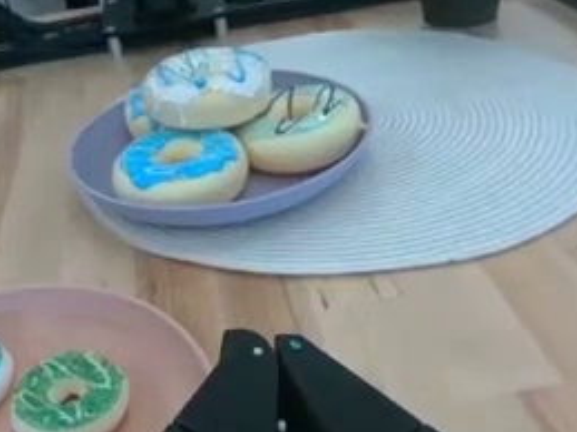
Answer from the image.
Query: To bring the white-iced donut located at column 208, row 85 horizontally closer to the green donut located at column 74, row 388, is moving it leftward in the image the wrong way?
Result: no
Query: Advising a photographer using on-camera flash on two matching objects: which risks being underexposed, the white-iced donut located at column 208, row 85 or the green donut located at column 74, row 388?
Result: the white-iced donut
